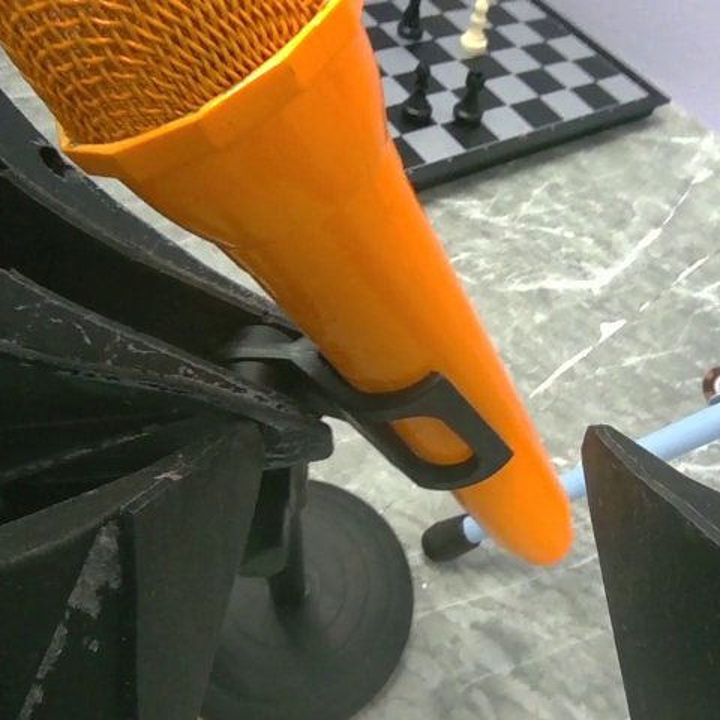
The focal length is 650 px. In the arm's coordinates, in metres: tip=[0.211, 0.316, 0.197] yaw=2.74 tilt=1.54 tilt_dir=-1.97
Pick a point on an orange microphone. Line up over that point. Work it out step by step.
Orange microphone: pixel (213, 96)
Spot straight below the gripper: (418, 438)
Gap right in the picture ≈ -0.036 m
Gap up in the picture ≈ 0.000 m
Picture right, in the arm's axes = (cos(yaw), sin(yaw)) = (cos(2.74), sin(2.74)) = (-0.920, 0.391)
Picture up, in the arm's axes = (-sin(yaw), cos(yaw)) = (-0.391, -0.920)
Move = gap right × picture right + gap up × picture up = -0.036 × (-0.920, 0.391) + 0.000 × (-0.391, -0.920) = (0.033, -0.014) m
New position = tip + move = (0.211, 0.316) + (0.033, -0.014) = (0.244, 0.302) m
Distance to move = √(0.033² + (-0.014)²) = 0.036 m
Lined up before moving (within 0.02 m)? 0.036 ≥ 0.02, so no
